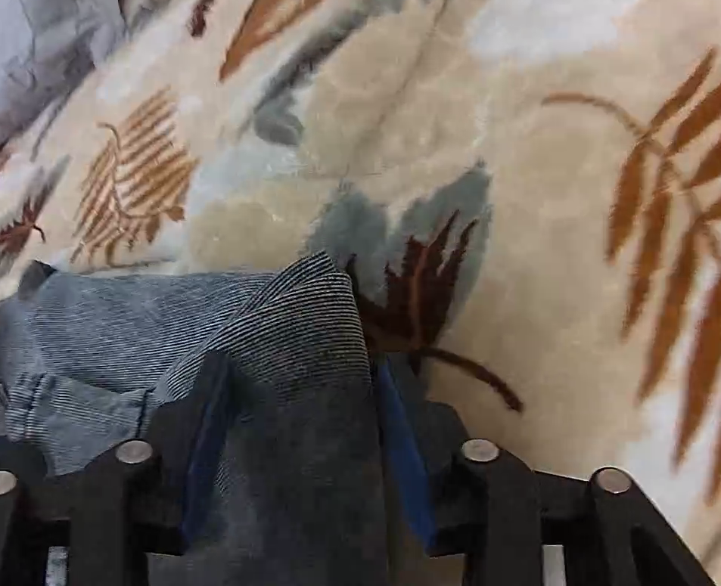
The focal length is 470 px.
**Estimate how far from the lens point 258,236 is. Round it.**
Approx. 17 centimeters.

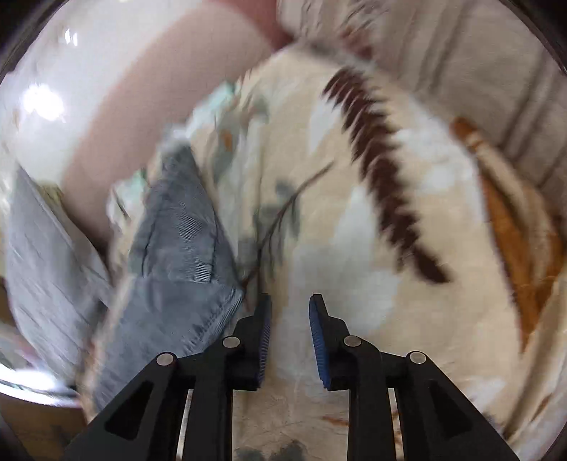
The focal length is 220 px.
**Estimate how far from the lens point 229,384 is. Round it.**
Approx. 6 centimeters.

